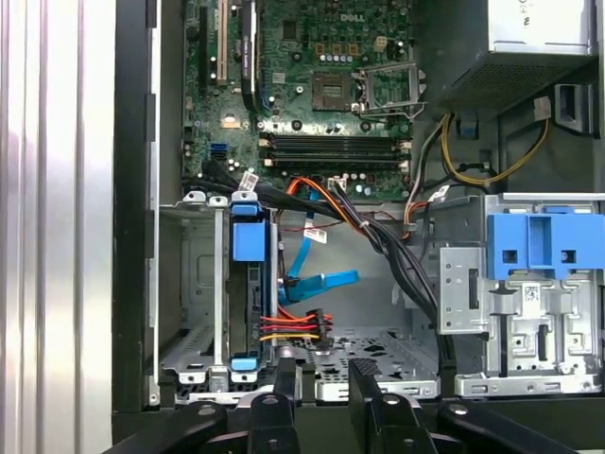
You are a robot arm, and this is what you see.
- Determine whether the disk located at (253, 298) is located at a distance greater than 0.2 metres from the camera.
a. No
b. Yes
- b
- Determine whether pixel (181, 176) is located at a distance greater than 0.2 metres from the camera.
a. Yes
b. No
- a
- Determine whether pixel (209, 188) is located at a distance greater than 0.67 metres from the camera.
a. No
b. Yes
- a
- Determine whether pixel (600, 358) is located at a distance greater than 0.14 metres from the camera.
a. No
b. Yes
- b
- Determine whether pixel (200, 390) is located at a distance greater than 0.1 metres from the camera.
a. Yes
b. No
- a
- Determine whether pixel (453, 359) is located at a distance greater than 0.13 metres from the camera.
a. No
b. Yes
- b
